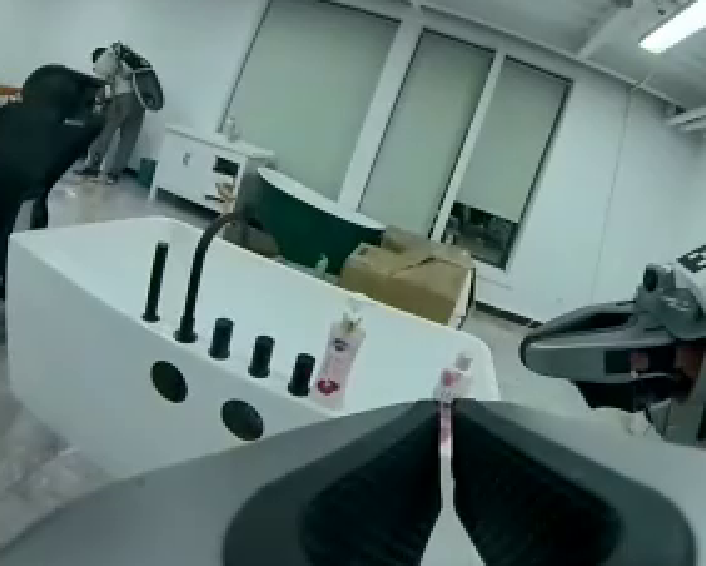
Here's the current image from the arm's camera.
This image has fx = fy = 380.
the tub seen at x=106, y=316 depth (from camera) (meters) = 0.896
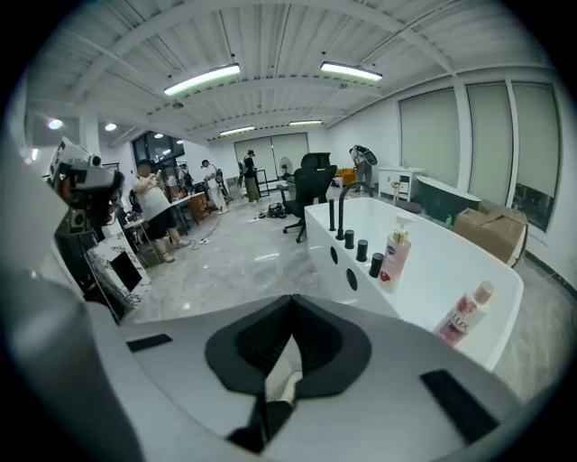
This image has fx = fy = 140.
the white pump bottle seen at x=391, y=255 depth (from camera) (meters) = 0.312
